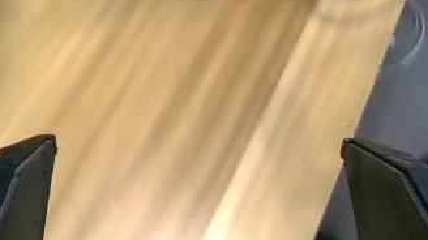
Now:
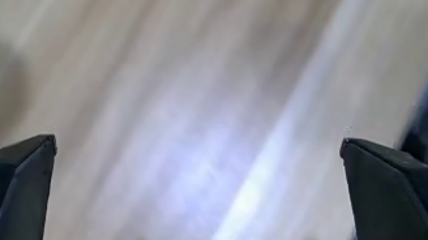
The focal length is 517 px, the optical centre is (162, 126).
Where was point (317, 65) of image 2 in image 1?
[233, 200]
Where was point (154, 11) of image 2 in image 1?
[92, 155]
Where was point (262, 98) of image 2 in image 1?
[186, 231]
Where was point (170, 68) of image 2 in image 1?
[105, 206]
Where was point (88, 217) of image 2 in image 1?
out of view
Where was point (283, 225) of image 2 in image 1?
out of view
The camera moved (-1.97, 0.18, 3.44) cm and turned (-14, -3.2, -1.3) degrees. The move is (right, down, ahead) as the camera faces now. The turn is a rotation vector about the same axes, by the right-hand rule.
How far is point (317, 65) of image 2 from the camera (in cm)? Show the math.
In image 1: (233, 200)
Lens distortion: small
Without the rotation = (233, 200) rotated by (14, 3.2, 1.3) degrees = (262, 75)
Parallax in x = 262 - 317 = -55 px
Pixels from centre = 262 - 162 = 100 px
Depth = (focal length × move right - pixels from centre × move ahead) / parallax = (517 × (-1.97) - 100 × 3.44) / (-55) = (-1018.49 - 344) / (-55) = -1362.49 / (-55) = 24.8 cm
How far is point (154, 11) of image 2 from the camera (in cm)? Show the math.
In image 1: (92, 155)
Lens distortion: small
Without the rotation = (92, 155) rotated by (14, 3.2, 1.3) degrees = (121, 26)
Parallax in x = 121 - 154 = -33 px
Pixels from centre = 121 - 162 = -41 px
Depth = (focal length × move right - pixels from centre × move ahead) / parallax = (517 × (-1.97) - (-41) × 3.44) / (-33) = (-1018.49 - (-141.04)) / (-33) = -877.45 / (-33) = 26.6 cm
